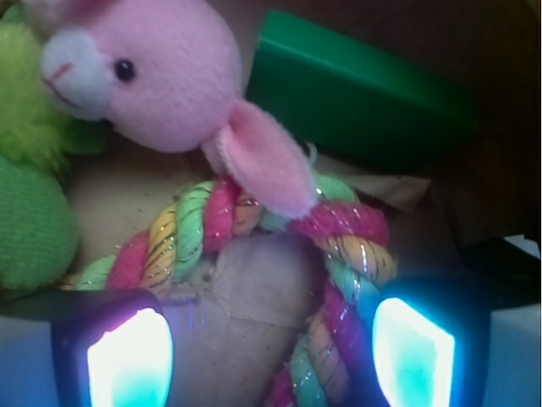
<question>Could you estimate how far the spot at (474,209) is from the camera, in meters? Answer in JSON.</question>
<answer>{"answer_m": 0.088}</answer>
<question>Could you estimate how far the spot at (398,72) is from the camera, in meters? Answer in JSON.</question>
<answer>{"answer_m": 0.067}</answer>
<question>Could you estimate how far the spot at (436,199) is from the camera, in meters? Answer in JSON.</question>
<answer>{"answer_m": 0.090}</answer>
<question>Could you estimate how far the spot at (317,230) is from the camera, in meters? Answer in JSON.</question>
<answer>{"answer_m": 0.066}</answer>
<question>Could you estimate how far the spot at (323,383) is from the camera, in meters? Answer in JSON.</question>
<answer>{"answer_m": 0.066}</answer>
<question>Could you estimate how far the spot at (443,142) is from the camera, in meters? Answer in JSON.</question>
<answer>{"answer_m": 0.075}</answer>
